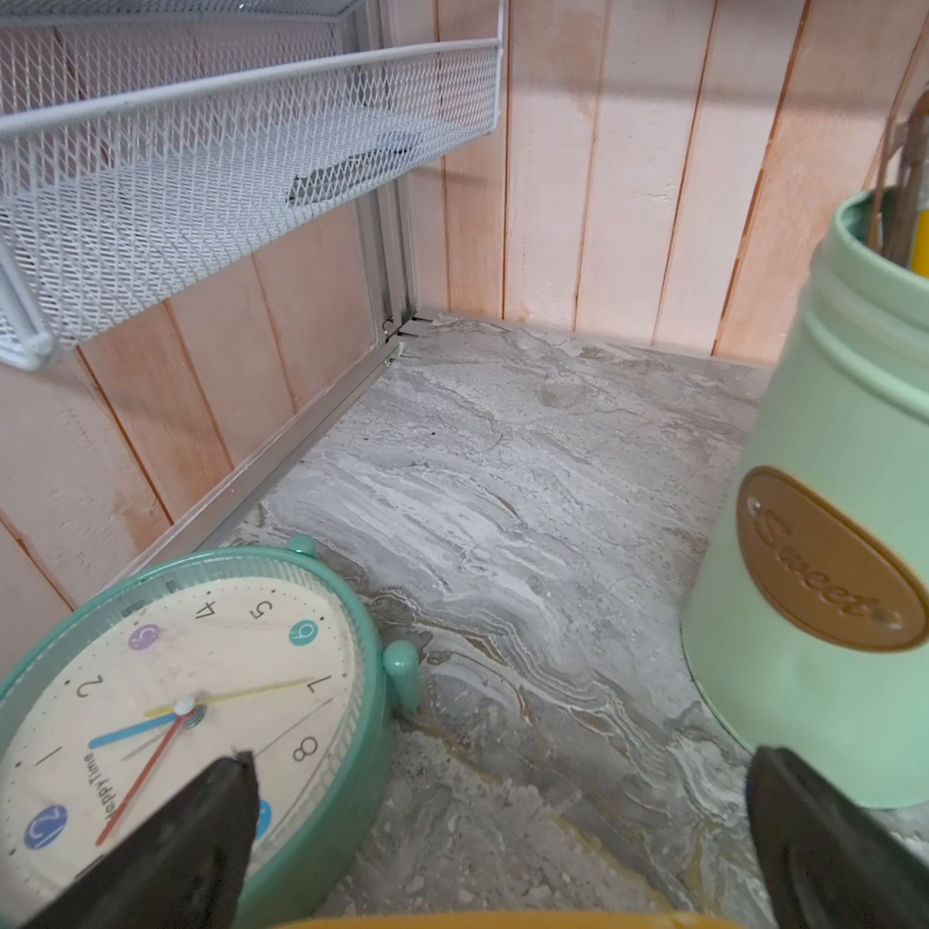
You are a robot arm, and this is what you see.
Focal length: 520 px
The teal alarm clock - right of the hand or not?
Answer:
nope
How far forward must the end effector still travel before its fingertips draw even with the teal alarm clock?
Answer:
7.5 centimetres
